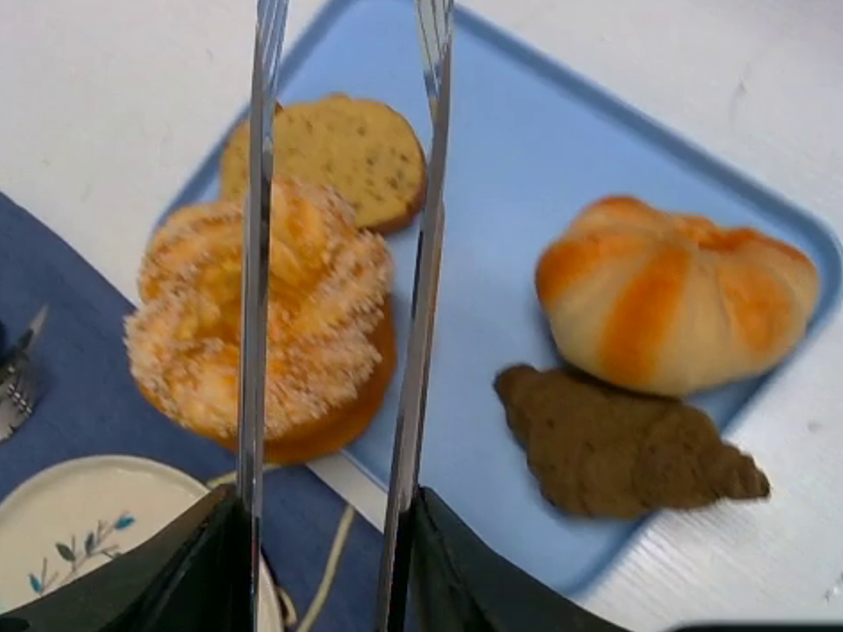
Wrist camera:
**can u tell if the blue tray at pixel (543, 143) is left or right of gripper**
Right

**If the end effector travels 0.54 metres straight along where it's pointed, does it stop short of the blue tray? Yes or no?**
No

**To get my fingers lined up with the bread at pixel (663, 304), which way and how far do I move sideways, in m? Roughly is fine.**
Right: 0.12 metres

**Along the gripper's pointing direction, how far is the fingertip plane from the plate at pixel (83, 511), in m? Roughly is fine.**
0.13 metres

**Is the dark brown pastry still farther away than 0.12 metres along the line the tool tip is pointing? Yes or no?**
No

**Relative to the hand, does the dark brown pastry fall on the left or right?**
Right

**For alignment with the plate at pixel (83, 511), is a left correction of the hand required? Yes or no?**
Yes

